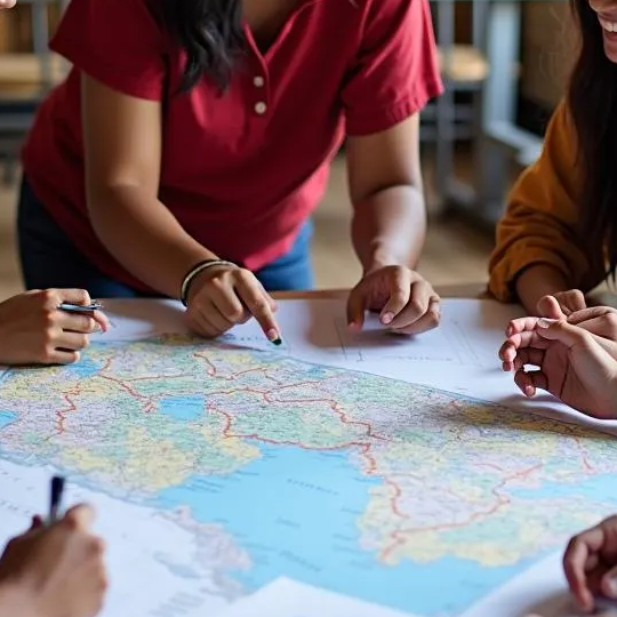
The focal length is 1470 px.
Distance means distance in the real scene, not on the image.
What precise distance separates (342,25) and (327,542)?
1.01 m

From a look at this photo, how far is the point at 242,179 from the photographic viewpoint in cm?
207

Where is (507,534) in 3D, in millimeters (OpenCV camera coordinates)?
(162, 183, 1214)

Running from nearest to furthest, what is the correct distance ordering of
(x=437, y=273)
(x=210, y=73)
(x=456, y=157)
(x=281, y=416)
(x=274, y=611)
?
(x=274, y=611)
(x=281, y=416)
(x=210, y=73)
(x=437, y=273)
(x=456, y=157)

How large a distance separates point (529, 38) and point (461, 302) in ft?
14.2

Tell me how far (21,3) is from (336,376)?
3.89m

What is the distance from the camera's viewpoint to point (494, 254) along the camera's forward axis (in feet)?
6.35

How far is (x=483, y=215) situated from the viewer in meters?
4.91

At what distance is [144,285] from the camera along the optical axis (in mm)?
2000

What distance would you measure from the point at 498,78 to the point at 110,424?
3615 mm

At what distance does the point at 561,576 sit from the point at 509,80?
3.86 metres

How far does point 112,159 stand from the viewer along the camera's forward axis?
1933 millimetres

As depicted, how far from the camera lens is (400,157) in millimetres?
2056

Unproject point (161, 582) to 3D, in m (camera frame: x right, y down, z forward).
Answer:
(-0.11, 0.20, 1.12)

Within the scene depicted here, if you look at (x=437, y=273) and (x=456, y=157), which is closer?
(x=437, y=273)

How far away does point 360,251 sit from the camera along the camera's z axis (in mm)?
1988

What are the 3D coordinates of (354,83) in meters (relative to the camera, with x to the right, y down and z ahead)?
(0.06, -0.31, 2.03)

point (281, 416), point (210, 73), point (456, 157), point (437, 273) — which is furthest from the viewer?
point (456, 157)

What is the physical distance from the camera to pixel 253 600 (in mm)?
1091

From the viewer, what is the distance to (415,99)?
2043 millimetres

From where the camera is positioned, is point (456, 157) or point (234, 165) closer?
point (234, 165)

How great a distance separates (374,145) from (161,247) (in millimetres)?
381
